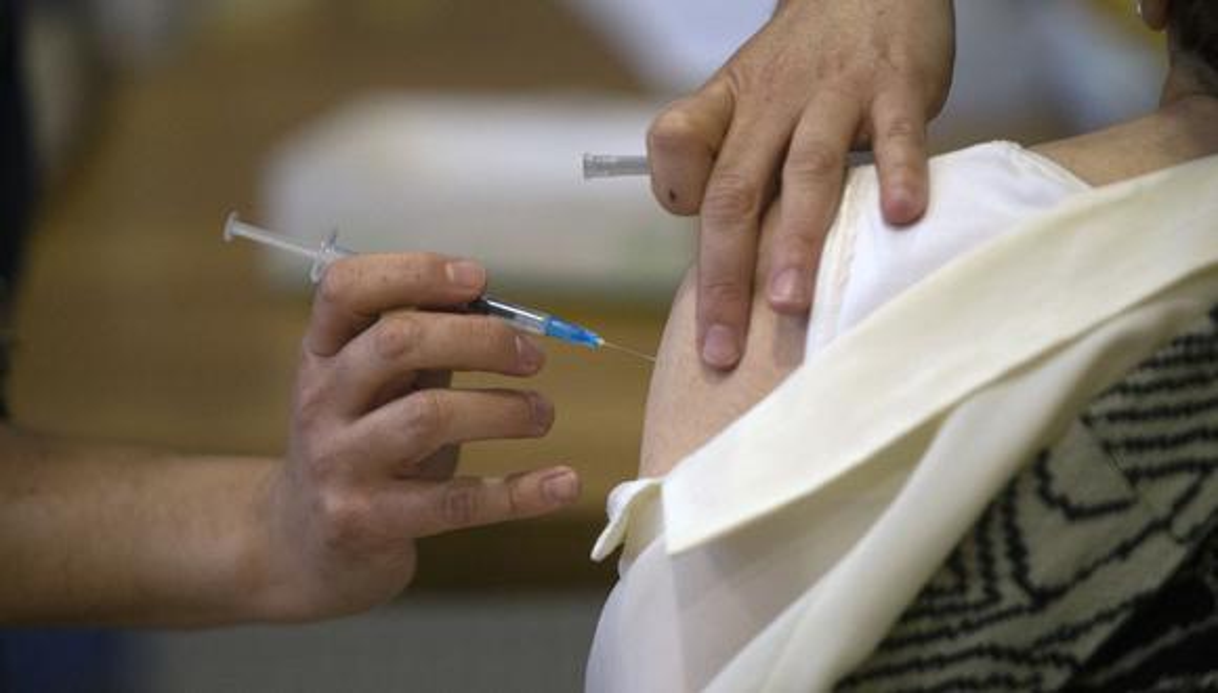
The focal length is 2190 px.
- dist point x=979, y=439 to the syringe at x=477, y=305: 198 millimeters
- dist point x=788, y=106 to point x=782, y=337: 96 millimeters
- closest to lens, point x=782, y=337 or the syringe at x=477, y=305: point x=782, y=337
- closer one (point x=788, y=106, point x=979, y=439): point x=979, y=439
